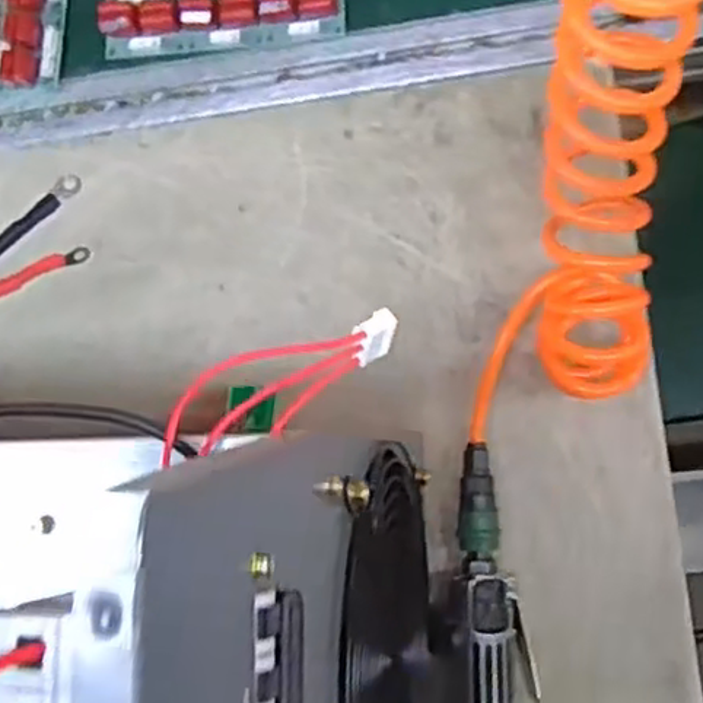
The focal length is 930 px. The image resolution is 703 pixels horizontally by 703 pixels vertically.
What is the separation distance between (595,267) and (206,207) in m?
0.262

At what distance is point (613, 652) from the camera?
0.548 meters

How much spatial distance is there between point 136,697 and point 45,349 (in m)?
0.473

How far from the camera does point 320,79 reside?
2.067 feet

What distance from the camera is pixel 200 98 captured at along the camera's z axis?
2.129ft

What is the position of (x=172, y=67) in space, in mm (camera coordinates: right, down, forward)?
(-119, -193, 648)

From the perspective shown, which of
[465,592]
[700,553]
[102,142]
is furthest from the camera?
[700,553]

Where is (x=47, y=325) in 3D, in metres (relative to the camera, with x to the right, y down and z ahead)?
(-0.197, -0.018, 0.646)

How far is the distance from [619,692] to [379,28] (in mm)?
444

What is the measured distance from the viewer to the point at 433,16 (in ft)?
2.000

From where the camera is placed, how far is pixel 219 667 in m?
0.248

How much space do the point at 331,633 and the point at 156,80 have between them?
435 mm

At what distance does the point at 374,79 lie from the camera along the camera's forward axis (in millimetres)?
618

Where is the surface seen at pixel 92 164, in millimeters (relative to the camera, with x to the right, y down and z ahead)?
(-174, -129, 662)

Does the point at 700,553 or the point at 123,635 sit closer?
the point at 123,635

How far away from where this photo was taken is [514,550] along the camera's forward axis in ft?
1.875

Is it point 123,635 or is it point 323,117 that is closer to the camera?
point 123,635

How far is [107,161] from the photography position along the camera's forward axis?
2.157 feet

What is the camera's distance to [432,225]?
59.3 cm

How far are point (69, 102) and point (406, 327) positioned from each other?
0.963 feet

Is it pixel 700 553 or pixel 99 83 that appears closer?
pixel 99 83

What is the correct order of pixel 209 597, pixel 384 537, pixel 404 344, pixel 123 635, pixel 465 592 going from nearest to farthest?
pixel 123 635
pixel 209 597
pixel 384 537
pixel 465 592
pixel 404 344

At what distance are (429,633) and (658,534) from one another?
14.9 cm
